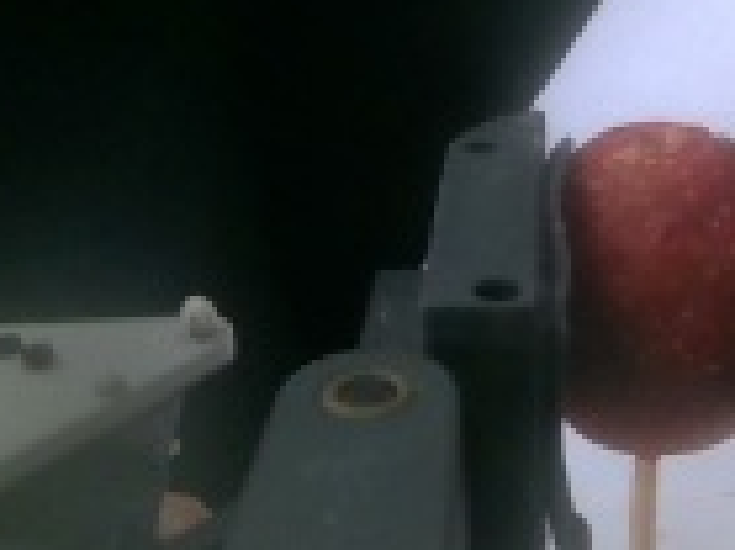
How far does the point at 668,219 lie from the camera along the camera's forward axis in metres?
0.093

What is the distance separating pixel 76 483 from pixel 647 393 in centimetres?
10.4

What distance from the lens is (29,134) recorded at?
1.128 meters

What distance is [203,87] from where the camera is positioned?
1149mm

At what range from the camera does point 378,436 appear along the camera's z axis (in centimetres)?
6.9

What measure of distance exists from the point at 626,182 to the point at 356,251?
3.569ft

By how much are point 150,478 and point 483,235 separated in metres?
0.113

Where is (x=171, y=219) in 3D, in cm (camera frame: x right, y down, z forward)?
(-18.4, -5.6, 115.4)

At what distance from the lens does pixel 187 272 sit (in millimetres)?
1160

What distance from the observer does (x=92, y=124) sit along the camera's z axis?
113.6cm

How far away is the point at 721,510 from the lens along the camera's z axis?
0.274m

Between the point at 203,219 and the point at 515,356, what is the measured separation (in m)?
1.096

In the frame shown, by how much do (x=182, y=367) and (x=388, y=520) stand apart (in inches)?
4.76

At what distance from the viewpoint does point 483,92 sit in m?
1.191

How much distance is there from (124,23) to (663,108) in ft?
2.645

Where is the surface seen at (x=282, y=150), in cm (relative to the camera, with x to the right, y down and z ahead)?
(-8.0, -12.5, 116.6)

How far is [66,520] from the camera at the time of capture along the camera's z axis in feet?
0.572

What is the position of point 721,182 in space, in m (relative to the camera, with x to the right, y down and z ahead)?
(0.031, -0.008, 0.096)
